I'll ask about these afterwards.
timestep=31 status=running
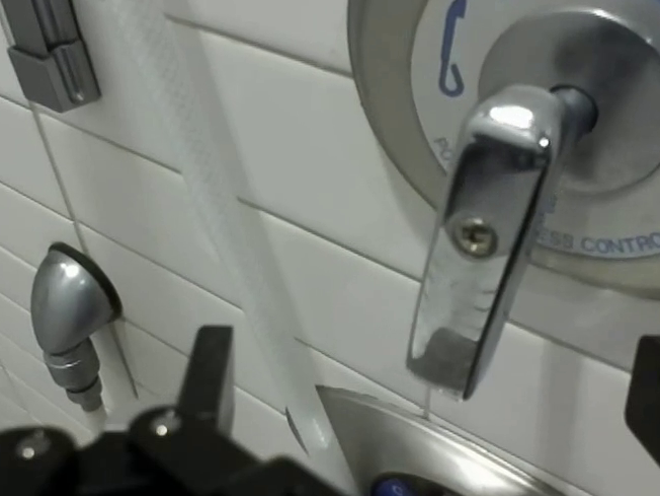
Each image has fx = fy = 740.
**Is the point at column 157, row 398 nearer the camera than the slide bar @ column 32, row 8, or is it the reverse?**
It looks like the slide bar @ column 32, row 8 is nearer.

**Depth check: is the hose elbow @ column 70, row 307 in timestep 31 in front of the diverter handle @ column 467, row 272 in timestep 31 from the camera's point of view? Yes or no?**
No.

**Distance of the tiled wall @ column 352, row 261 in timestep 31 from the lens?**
The depth is 29 cm.

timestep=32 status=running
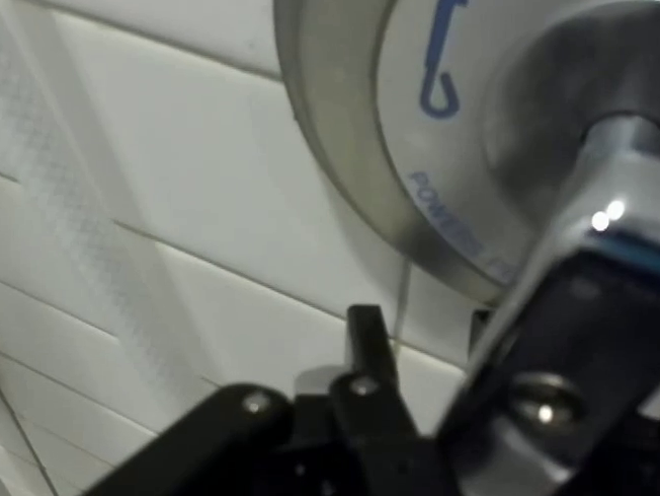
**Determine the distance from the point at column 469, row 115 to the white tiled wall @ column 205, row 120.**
approx 8 cm

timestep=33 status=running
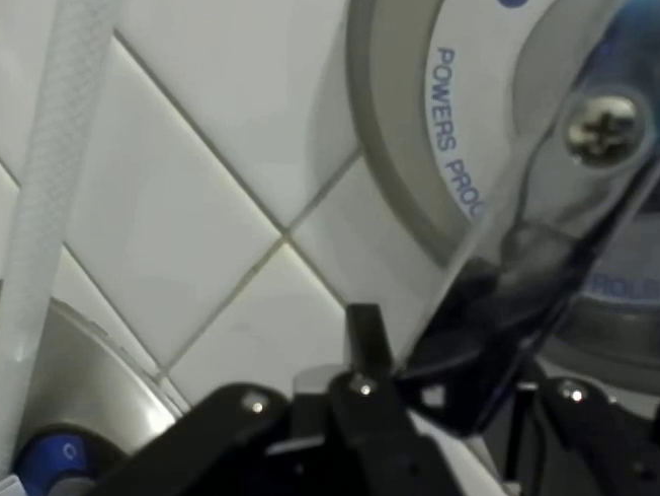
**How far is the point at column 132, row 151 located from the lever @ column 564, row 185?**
Best guess: 15 cm.

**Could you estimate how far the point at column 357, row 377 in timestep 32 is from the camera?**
I'd say 13 cm.

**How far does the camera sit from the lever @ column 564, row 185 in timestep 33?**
I'd estimate 12 cm.

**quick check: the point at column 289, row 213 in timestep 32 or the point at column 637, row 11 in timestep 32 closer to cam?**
The point at column 637, row 11 in timestep 32 sits closer.

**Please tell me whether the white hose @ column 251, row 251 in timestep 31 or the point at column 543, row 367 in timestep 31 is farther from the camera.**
The white hose @ column 251, row 251 in timestep 31 is further away.

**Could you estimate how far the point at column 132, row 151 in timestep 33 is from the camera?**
Its depth is about 23 cm.

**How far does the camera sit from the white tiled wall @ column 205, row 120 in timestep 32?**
19 cm, roughly.

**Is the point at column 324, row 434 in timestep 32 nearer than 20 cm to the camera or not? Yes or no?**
Yes.

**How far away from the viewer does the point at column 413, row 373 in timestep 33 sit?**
About 14 cm.

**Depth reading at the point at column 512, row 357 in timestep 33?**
13 cm or so.

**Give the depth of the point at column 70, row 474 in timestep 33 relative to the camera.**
26 cm from the camera.

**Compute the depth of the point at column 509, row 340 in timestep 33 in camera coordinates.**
Depth: 13 cm.

